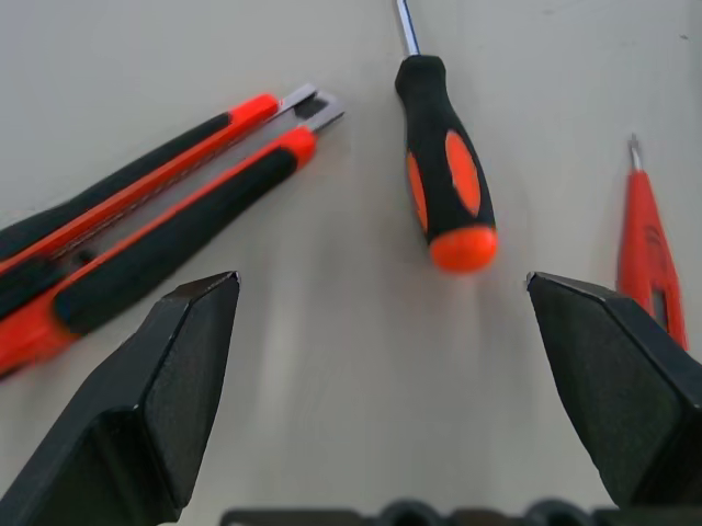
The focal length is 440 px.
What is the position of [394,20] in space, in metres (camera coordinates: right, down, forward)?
(0.019, -0.107, 0.187)

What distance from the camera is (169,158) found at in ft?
0.461

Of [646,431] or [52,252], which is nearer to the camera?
[646,431]

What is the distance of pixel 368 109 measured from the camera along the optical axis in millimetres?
171

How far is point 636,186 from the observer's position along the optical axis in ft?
0.546

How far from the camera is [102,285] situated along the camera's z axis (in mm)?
122

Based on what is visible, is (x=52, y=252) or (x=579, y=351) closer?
(x=579, y=351)

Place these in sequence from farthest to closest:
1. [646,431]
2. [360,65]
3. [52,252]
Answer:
[360,65], [52,252], [646,431]

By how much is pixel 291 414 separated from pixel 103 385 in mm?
76

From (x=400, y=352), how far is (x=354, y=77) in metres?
0.112

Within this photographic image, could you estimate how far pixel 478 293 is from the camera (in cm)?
14.7

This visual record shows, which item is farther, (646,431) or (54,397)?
(54,397)

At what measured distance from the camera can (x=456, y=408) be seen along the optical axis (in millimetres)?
131

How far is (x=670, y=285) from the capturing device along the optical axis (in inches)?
5.74

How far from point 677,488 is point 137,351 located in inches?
3.20

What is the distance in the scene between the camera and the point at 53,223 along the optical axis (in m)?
0.127

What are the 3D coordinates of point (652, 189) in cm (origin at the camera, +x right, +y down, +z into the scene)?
(11.8, -3.0, 16.8)

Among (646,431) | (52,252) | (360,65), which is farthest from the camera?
(360,65)

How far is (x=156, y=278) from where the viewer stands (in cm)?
13.1

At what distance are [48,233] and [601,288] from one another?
144mm

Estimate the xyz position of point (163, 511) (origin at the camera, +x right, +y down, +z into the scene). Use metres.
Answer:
(-0.029, 0.039, 0.067)

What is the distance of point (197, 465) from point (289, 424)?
0.055 m

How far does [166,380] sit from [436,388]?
0.091 metres
